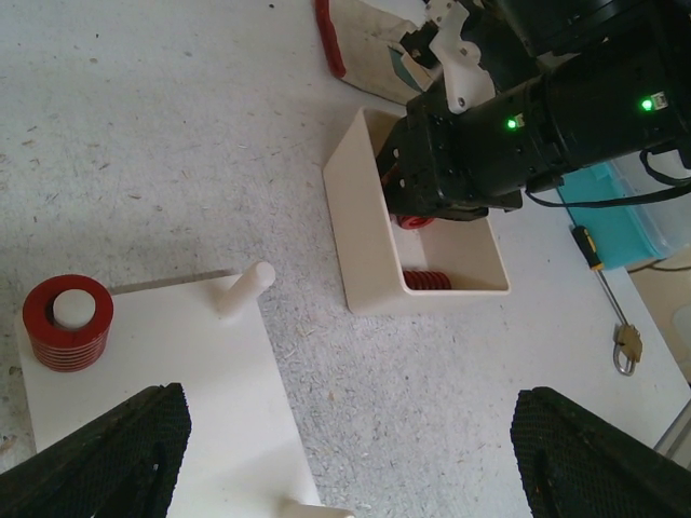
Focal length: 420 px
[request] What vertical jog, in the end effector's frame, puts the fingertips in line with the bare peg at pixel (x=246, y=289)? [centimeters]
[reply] down 3.1cm
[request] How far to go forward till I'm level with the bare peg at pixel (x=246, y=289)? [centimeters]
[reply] 11.3cm
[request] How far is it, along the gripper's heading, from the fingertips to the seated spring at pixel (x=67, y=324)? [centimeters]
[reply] 5.9cm
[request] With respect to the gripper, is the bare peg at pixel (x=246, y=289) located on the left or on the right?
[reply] left
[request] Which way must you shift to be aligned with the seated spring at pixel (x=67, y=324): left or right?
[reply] left
